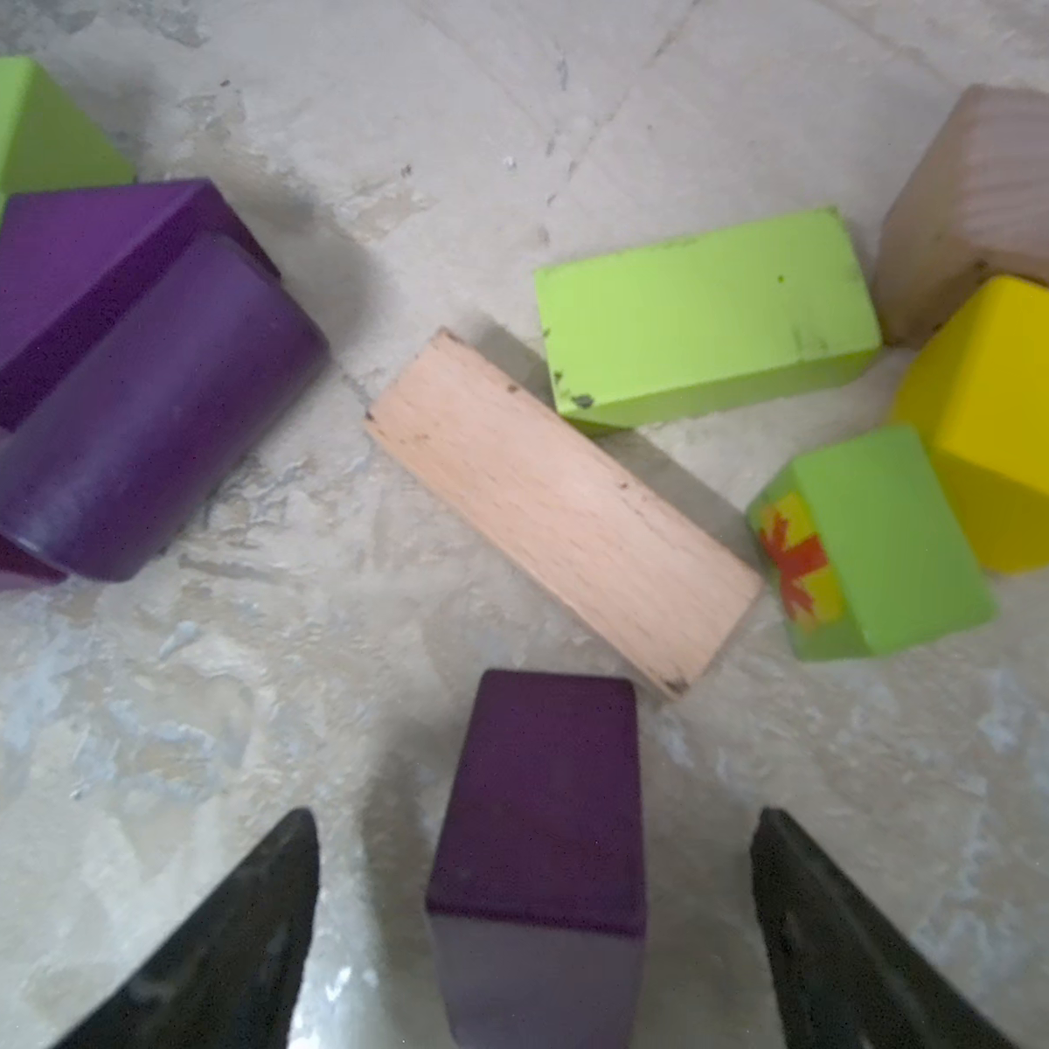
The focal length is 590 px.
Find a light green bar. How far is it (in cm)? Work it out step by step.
Pixel: (700, 317)
Edge pixels: (545, 358), (867, 288)
Size in the image = √((867 − 545)² + (358 − 288)²) = 330 px
Physical size ≈ 6.0 cm
Distance = focal length × physical size / size in the image = 590 × 6.0 / 330 = 10.7 cm
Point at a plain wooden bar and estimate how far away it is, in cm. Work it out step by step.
Pixel: (561, 507)
Edge pixels: (395, 382), (724, 642)
Size in the image = √((724 − 395)² + (642 − 382)²) = 419 px
Physical size ≈ 7.4 cm
Distance = focal length × physical size / size in the image = 590 × 7.4 / 419 = 10.4 cm
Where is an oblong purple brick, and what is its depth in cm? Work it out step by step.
Pixel: (538, 871)
Edge pixels: (434, 859), (644, 859)
Size in the image = 644 − 434 = 210 px
Physical size ≈ 2.9 cm
Distance = focal length × physical size / size in the image = 590 × 2.9 / 210 = 8.1 cm
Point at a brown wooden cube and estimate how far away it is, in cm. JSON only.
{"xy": [1017, 198], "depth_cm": 9.4}
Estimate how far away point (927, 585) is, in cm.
8.3
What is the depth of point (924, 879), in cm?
10.0
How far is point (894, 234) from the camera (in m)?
0.120
